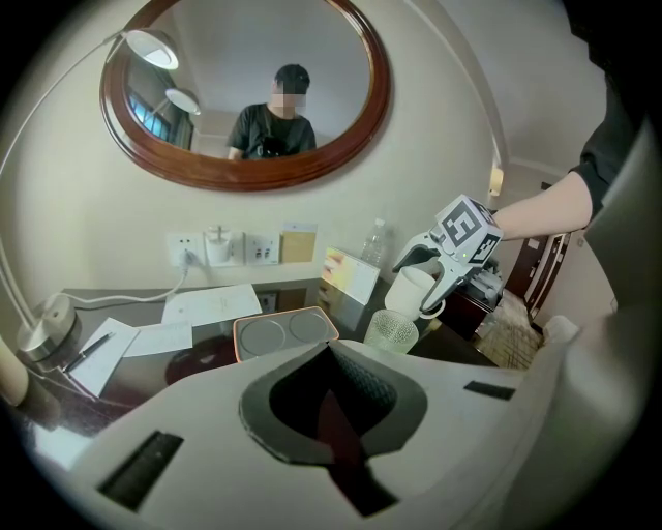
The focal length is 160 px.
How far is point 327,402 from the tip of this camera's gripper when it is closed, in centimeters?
16.6

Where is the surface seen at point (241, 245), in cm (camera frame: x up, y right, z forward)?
(3.9, -21.3, 36.1)

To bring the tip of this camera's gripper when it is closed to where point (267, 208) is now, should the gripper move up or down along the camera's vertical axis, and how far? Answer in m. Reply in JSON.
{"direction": "up", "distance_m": 0.184}

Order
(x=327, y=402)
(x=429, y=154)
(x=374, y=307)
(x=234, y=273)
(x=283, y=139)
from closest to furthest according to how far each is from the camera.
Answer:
1. (x=327, y=402)
2. (x=283, y=139)
3. (x=234, y=273)
4. (x=374, y=307)
5. (x=429, y=154)

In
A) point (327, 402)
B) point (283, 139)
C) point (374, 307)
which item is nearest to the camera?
point (327, 402)

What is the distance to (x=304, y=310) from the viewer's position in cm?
32.9

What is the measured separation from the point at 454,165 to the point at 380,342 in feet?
3.498

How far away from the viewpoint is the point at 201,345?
205 mm

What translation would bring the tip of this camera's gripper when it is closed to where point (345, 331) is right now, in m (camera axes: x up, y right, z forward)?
(-0.098, 0.033, 0.208)

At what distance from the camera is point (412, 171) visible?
21.11 inches

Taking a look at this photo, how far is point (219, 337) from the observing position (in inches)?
9.13

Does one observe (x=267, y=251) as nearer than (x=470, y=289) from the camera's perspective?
Yes

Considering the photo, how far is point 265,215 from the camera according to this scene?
1.201ft

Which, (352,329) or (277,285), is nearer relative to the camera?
(352,329)

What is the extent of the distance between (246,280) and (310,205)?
270mm

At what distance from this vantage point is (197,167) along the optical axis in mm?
232

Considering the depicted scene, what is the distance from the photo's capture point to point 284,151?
1.015 feet

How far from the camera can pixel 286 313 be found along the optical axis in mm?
308

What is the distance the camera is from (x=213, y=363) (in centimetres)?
18.6

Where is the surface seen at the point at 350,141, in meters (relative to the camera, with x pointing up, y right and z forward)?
(0.325, 0.062, 0.359)

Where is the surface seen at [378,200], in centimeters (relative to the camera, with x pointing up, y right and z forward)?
(21.4, 17.8, 51.3)

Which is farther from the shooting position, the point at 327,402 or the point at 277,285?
the point at 277,285

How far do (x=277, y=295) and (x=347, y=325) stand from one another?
0.618 feet

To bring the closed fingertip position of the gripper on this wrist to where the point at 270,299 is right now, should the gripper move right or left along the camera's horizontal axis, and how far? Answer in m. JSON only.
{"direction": "left", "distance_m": 0.147}

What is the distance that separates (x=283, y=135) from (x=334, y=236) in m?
0.312

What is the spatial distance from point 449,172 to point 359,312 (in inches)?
36.11

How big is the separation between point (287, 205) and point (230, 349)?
1.117ft
